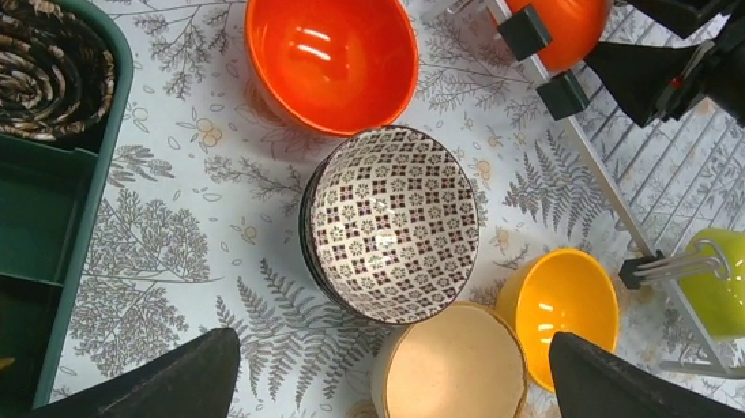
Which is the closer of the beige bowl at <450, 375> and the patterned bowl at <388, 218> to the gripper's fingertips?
patterned bowl
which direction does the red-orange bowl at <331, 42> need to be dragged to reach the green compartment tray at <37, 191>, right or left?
left
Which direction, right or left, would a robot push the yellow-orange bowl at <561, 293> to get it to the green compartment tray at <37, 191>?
left
